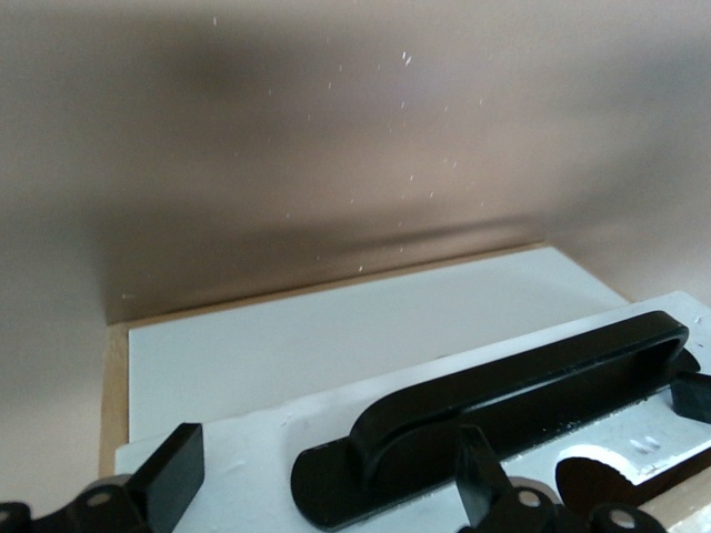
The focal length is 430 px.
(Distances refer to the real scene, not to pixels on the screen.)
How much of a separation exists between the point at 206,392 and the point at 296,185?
0.126 m

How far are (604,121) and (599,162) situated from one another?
3.7 centimetres

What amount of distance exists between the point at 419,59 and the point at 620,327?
175 millimetres

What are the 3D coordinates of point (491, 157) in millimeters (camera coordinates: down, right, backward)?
(-81, 94, -306)

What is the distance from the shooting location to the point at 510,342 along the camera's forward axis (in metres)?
0.209

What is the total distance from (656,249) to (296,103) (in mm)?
452

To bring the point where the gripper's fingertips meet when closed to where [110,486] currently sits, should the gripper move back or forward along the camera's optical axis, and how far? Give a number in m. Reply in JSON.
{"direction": "back", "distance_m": 0.055}

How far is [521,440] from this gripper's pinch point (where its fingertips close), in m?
0.073

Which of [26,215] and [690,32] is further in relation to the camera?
[690,32]

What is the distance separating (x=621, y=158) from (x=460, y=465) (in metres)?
0.337

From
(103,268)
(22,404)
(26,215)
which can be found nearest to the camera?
(26,215)

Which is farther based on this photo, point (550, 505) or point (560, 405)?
point (560, 405)

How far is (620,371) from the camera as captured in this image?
19.4 cm

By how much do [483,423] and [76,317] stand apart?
227 millimetres

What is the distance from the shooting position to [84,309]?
9.61 inches

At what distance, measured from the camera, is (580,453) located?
17.1 cm

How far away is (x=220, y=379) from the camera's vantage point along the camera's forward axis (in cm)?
23.4

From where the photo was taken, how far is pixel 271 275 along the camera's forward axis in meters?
0.285

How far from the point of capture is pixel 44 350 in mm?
248

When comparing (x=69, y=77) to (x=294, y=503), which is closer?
(x=294, y=503)

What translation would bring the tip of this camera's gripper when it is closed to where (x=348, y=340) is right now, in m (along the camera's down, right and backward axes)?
(-0.020, 0.004, -0.100)

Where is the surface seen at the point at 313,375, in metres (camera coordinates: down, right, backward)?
(0.058, -0.025, -0.240)

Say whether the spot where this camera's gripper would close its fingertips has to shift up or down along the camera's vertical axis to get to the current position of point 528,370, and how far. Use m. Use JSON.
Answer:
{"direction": "up", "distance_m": 0.024}

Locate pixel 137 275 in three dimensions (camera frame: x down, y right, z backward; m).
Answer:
(0.003, -0.127, -0.246)

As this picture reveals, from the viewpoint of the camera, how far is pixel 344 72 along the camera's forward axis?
0.230 m

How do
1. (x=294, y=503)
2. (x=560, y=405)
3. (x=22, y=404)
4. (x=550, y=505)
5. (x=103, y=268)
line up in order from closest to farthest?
(x=550, y=505), (x=294, y=503), (x=560, y=405), (x=103, y=268), (x=22, y=404)

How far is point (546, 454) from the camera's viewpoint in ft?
0.548
